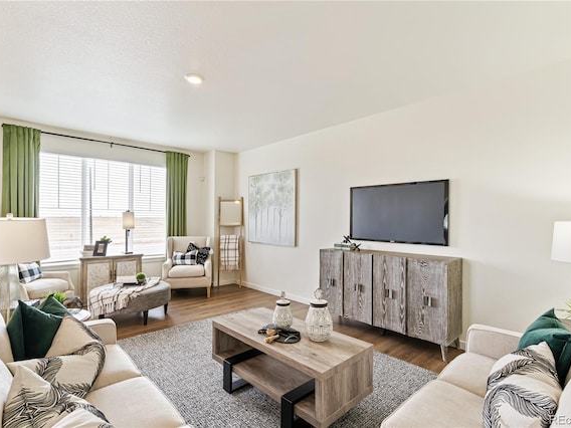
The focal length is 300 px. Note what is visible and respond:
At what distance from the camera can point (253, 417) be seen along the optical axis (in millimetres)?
1989

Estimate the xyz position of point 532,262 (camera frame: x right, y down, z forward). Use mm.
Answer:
(2182, 431, 2630)

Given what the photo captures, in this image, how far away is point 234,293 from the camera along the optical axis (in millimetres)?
5261

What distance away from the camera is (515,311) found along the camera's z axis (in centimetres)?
272

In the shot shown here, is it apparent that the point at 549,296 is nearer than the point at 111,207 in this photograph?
Yes

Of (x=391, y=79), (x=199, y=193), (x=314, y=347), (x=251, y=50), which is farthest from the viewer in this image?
(x=199, y=193)

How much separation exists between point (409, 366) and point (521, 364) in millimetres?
1658

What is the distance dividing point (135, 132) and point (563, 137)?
5130mm

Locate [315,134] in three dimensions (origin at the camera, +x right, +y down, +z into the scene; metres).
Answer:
(0.45, -1.20, 4.56)

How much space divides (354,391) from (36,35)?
3217 mm

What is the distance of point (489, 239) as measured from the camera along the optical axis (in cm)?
289

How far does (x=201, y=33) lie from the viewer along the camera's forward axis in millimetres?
2136

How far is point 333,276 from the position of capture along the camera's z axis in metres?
3.73

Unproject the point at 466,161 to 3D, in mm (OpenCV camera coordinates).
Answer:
(1848, -537, 3044)

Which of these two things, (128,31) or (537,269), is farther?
(537,269)

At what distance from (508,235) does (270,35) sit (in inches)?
106

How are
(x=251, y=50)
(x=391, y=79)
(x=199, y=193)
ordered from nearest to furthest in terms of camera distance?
(x=251, y=50), (x=391, y=79), (x=199, y=193)

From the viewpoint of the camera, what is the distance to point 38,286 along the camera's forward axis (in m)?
3.65

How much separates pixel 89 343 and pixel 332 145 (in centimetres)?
359

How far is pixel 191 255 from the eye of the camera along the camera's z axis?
17.1 ft

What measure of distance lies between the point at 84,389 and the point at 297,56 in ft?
8.31

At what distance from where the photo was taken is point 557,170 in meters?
2.53

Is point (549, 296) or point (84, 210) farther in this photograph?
point (84, 210)
